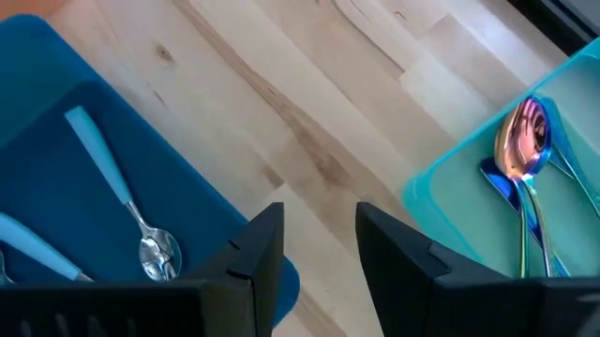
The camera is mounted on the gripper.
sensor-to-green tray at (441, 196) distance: 25.2 cm
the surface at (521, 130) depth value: 23.6 cm
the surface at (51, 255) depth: 22.8 cm
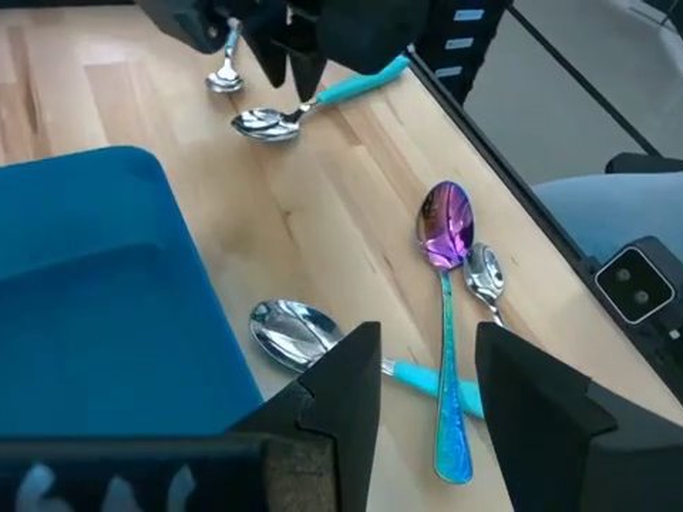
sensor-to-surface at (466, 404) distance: 25.1 cm
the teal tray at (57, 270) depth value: 27.3 cm
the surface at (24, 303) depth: 25.9 cm
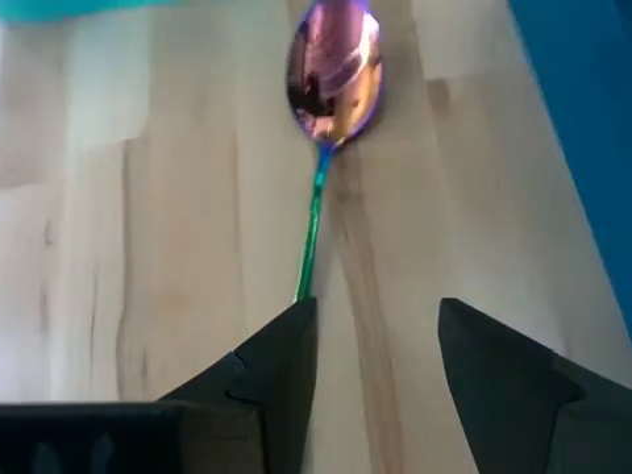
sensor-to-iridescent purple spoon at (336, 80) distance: 17.2 cm
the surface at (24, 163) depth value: 21.6 cm
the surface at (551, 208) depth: 16.0 cm
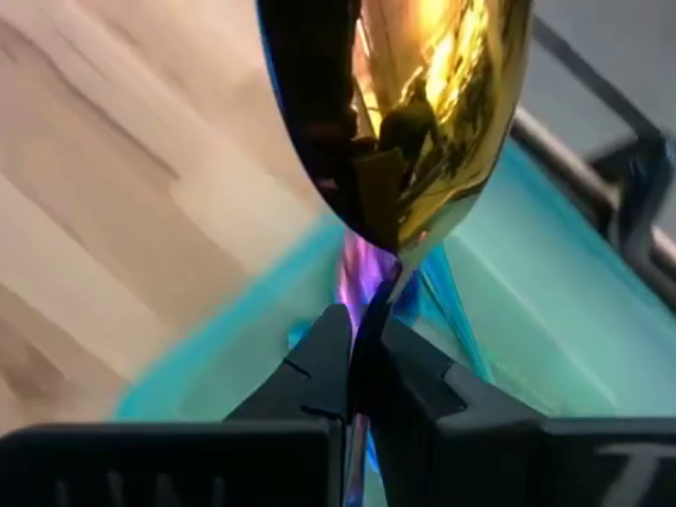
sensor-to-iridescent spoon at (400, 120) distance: 6.5 cm
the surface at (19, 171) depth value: 21.3 cm
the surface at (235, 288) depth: 22.2 cm
